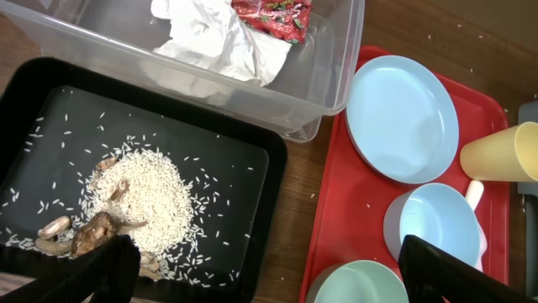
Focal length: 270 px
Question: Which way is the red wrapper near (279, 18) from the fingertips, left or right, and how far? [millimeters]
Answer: 13 millimeters right

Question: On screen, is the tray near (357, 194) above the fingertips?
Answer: Yep

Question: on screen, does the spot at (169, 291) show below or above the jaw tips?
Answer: Below

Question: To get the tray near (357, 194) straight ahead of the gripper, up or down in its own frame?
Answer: Down

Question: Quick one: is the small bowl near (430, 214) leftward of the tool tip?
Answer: Nope

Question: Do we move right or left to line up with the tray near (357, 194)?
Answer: Right

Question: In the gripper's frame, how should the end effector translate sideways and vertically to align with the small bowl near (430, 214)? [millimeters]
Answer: 220 millimeters right and 165 millimeters down

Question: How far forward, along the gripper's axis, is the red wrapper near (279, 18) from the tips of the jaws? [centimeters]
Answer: 32.1 centimeters

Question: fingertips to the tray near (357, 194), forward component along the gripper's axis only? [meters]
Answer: 0.224 meters

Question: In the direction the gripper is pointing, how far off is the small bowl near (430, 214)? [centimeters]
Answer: 22.4 centimeters

